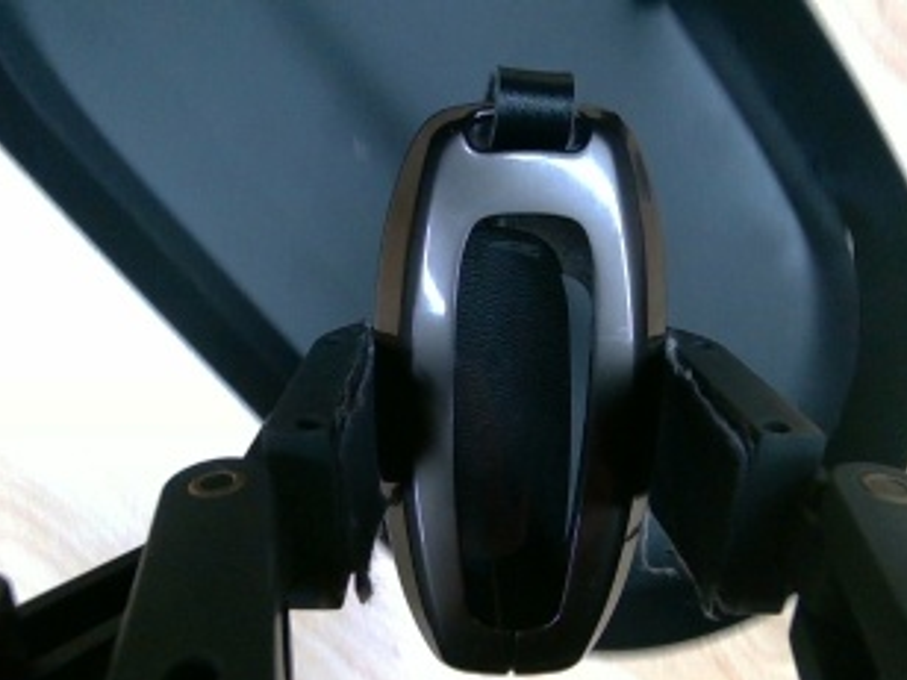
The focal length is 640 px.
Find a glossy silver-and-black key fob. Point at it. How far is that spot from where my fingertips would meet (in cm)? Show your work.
Where the fingertips would meet: at (509, 390), depth ≈ 11.2 cm
Glossy silver-and-black key fob: at (513, 428), depth ≈ 8.5 cm
Forward = object depth − fingertip depth = 8.5 − 11.2 = -2.7 cm
Right of the fingertips ≈ -0.1 cm
Down from the fingertips ≈ 0.3 cm
Distance = √(forward² + right² + down²) = √((-2.7)² + (-0.1)² + 0.3²) = 2.7 cm
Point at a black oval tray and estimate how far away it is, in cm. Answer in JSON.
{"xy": [219, 178], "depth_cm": 16.5}
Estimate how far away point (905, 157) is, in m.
0.19
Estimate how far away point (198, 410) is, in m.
0.18
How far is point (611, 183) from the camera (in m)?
0.08
